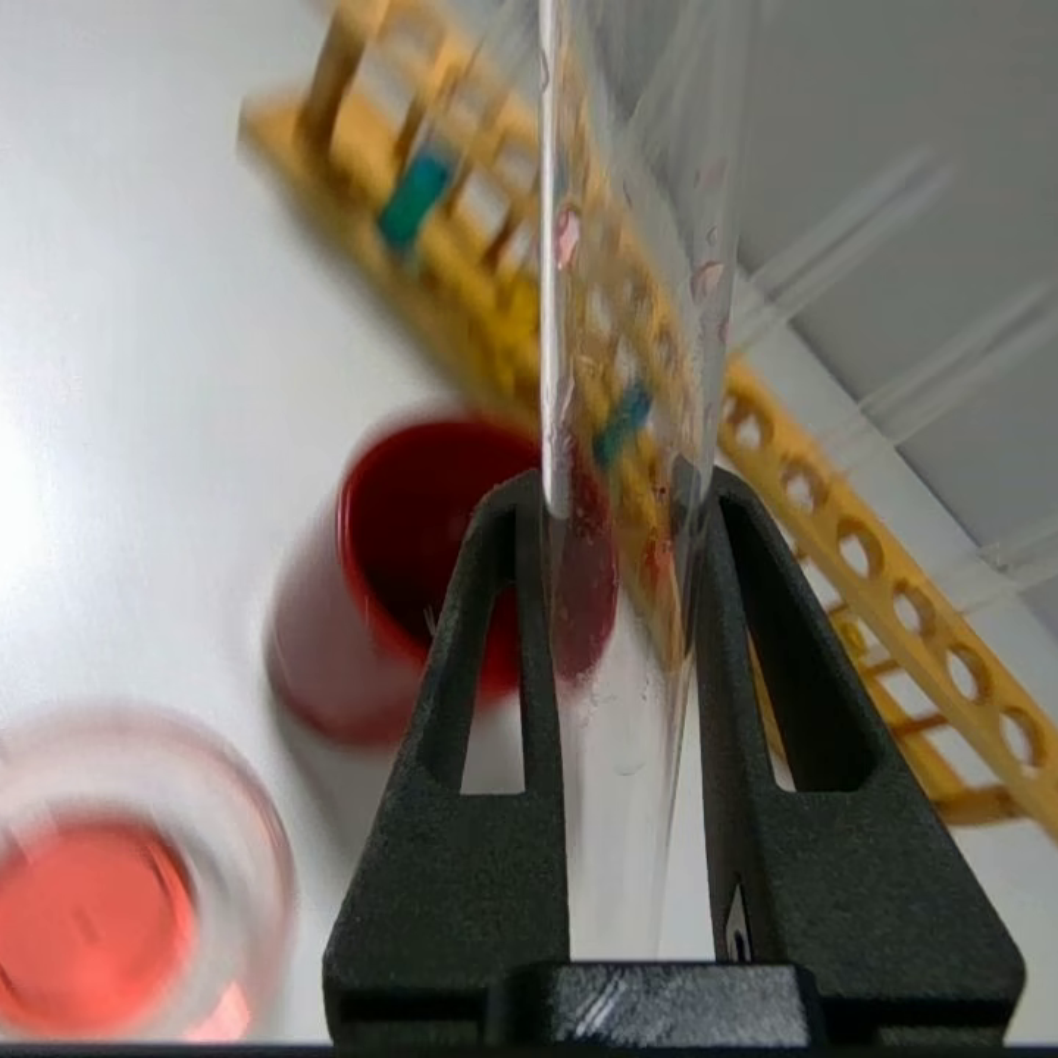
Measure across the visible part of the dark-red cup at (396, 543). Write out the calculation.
Actual size: about 10.2 cm
Endpoints: (307, 725), (458, 421)
Size in pixels = sqrt((458 - 307)^2 + (725 - 421)^2) = 339 px
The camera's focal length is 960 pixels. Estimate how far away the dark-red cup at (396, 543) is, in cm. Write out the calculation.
Depth = focal length * actual size / size in pixels = 960 * 10.2 / 339 = 28.9 cm
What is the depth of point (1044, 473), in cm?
48.9
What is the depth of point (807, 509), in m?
0.328
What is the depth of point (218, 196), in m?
0.371
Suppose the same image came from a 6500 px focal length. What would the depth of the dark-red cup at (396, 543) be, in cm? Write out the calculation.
Depth = focal length * actual size / size in pixels = 6500 * 10.2 / 339 = 195.6 cm
